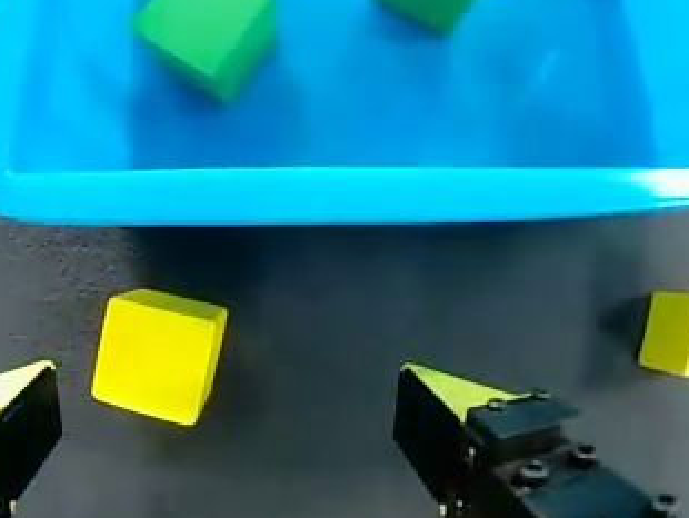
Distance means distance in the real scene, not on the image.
Let me check the distance from the spot at pixel (145, 481) to the spot at pixel (303, 32).
=> 163 mm
Let me check the distance from the spot at pixel (254, 343) to the spot at pixel (274, 110).
=> 74 mm
Let me check the distance from the spot at pixel (45, 332) to the spot at pixel (421, 352).
=> 127 mm
